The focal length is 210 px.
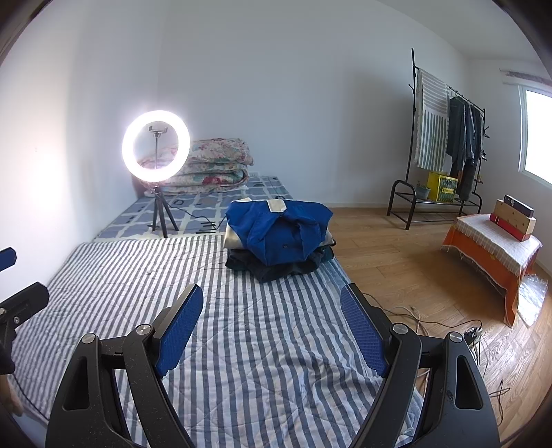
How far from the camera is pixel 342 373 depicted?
0.941 ft

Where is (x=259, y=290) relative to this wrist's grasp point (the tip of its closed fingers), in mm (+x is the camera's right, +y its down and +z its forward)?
(-30, 113, 370)

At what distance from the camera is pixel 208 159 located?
1.19 metres

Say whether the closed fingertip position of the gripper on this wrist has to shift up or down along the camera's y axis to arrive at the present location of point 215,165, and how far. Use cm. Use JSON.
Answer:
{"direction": "up", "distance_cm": 42.2}

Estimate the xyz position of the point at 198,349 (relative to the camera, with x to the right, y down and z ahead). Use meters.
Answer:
(-0.137, 0.223, 0.333)

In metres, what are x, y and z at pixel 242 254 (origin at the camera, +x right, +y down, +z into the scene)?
(-0.076, 0.067, 0.547)

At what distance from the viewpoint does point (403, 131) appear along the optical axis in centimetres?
168.6

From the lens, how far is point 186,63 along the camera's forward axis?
1.22 metres

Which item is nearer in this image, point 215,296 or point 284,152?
point 215,296

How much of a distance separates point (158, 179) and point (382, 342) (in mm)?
787

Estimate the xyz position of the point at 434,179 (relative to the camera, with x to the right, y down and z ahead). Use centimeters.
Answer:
(166.9, -50.7, 168.1)

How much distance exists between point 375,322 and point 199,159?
1.28m

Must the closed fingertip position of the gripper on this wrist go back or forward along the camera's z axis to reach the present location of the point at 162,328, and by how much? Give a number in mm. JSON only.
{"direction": "back", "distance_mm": 59}

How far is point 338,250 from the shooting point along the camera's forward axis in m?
1.29

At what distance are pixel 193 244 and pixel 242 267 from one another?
0.788 feet

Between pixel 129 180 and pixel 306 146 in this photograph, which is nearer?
pixel 129 180

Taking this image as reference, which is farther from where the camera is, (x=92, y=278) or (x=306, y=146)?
(x=306, y=146)

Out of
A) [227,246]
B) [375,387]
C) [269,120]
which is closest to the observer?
[375,387]

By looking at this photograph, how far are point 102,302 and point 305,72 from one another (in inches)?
74.86

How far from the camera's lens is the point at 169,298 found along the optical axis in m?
0.45

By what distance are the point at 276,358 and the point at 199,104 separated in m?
1.71

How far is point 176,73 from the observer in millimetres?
1241

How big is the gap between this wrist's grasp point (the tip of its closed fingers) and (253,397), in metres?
0.26

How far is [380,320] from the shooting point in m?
0.08

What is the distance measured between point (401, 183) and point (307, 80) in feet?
4.05

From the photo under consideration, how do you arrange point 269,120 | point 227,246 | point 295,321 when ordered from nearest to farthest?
point 295,321 → point 227,246 → point 269,120

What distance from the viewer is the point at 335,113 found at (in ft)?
5.17
